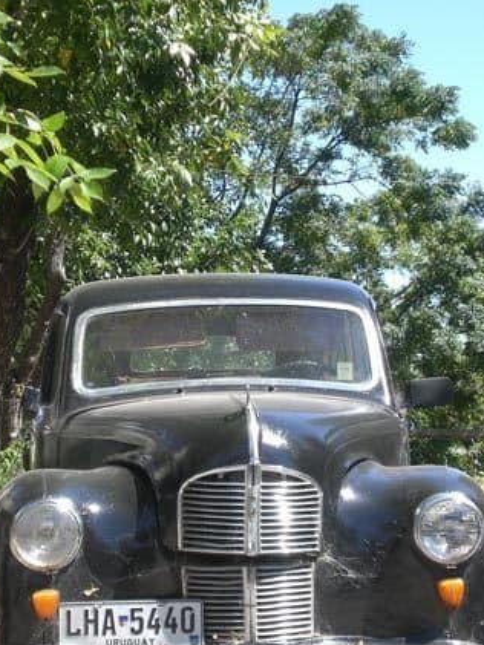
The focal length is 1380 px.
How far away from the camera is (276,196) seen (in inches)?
1300

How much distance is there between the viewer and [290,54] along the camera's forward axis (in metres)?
32.6

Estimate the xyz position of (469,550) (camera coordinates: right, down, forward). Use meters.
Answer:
(0.82, 0.82, 4.94)

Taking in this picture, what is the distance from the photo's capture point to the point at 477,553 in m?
4.95

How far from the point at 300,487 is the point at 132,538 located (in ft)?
2.11

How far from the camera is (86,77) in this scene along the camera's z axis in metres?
10.1

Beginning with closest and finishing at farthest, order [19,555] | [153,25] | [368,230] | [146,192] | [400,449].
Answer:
[19,555]
[400,449]
[153,25]
[146,192]
[368,230]

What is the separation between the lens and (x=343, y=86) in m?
33.0

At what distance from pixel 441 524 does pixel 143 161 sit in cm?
682

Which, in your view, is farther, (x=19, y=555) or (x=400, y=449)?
(x=400, y=449)

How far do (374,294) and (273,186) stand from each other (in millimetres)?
3851

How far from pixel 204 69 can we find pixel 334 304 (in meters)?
5.14

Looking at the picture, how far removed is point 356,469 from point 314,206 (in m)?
27.6

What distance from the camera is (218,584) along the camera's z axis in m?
4.92

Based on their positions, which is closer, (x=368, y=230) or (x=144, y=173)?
(x=144, y=173)

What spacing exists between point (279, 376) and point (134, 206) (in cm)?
573

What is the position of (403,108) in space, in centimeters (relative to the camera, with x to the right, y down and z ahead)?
(384, -510, 3304)

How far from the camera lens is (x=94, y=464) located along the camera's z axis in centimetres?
559

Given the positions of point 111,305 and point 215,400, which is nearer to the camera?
point 215,400

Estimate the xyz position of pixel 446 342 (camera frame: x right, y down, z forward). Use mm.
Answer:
(4529, 442, 30573)

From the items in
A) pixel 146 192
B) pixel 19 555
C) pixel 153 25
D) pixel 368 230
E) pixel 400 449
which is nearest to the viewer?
pixel 19 555

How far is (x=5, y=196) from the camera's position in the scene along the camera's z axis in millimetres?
11862

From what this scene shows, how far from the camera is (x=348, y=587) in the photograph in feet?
16.3
